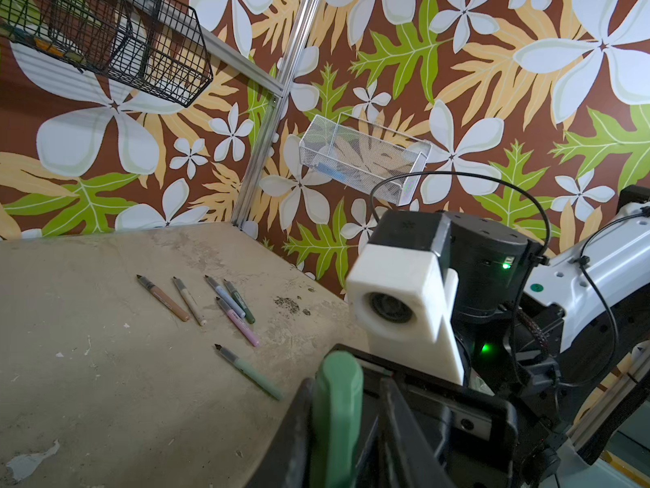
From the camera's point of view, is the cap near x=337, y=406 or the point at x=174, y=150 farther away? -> The point at x=174, y=150.
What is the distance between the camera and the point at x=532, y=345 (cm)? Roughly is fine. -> 21 cm.
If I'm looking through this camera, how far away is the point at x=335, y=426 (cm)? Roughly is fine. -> 7 cm.
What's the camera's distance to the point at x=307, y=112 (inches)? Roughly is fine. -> 30 in.
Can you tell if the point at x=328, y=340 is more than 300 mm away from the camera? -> Yes.
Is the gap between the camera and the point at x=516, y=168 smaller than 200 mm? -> No.
